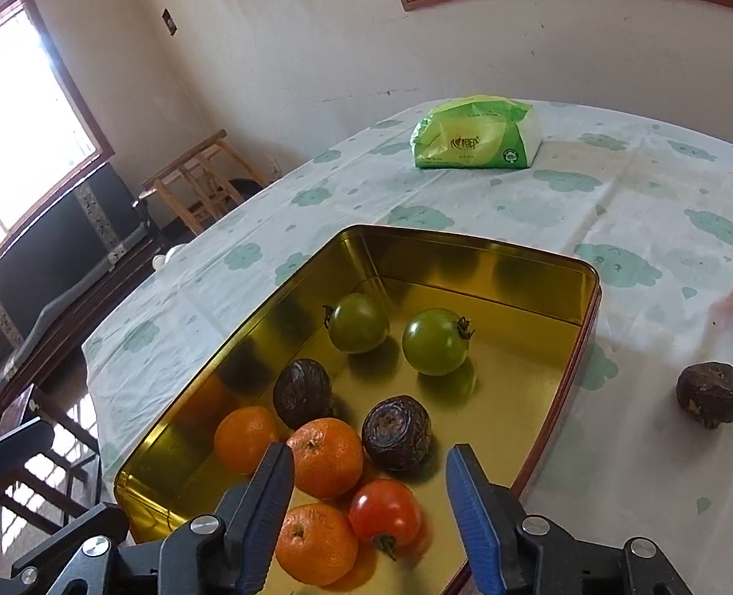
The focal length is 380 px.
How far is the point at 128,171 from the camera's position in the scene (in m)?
2.284

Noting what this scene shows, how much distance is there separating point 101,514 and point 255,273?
0.300 metres

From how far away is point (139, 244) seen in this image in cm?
198.9

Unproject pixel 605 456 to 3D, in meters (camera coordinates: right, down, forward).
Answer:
(0.112, 0.070, 0.141)

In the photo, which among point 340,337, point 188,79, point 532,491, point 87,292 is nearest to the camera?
point 532,491

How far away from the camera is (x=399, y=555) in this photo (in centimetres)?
14.1

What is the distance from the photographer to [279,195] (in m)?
0.531

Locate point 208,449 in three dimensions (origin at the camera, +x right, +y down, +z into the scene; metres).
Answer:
(-0.102, 0.094, 0.214)

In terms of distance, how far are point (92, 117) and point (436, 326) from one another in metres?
2.989

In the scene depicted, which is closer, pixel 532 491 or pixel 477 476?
pixel 477 476

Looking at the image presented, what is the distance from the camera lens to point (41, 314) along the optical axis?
1.681m

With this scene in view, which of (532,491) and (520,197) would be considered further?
(520,197)

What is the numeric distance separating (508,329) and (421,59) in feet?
3.206

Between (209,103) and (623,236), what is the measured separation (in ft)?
8.735

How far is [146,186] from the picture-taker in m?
1.213

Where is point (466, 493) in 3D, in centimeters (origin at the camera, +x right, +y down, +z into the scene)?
(2.7, 5.2, 9.1)

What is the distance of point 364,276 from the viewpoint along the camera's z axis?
0.287 m

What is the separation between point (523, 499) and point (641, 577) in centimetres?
10.0

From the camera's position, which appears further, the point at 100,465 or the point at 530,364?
the point at 100,465

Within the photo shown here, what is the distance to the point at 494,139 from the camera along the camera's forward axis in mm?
357

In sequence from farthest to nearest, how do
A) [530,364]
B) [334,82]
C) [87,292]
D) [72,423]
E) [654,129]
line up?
[87,292] > [334,82] > [72,423] > [654,129] > [530,364]

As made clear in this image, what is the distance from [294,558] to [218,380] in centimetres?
11.8

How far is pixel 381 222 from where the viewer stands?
1.188ft
